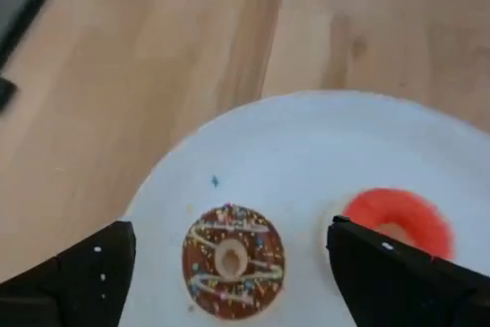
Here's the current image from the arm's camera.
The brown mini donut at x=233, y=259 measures 4 centimeters across.
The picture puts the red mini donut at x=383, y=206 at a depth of 13 centimeters.
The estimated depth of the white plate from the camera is 15 centimeters.
